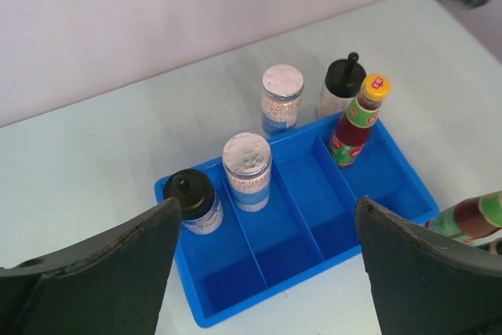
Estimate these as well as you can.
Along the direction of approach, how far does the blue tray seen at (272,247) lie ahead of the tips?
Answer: 116 mm.
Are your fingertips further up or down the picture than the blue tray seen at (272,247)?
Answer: Up.
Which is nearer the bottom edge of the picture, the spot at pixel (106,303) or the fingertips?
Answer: The spot at pixel (106,303).
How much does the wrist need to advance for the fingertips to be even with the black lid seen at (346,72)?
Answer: 327 mm.
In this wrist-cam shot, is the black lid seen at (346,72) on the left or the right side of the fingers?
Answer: Right.
